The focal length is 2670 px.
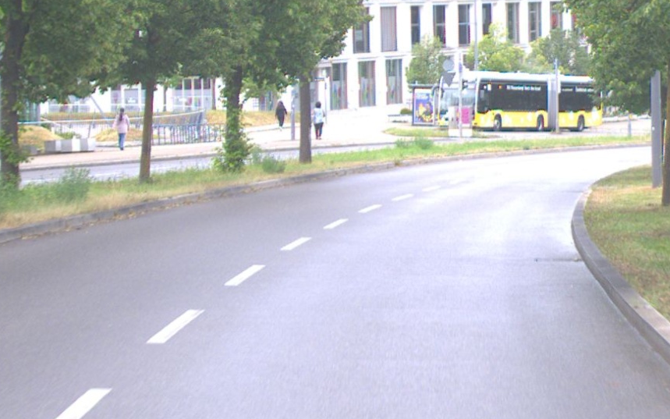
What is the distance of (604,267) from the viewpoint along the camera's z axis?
2680cm

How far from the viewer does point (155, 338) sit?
18.3 metres

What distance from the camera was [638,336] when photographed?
18707 millimetres

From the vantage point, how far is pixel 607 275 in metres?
25.5

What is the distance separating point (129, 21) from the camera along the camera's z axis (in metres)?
39.7

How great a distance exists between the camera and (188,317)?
65.3ft

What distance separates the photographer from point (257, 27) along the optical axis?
48287 millimetres
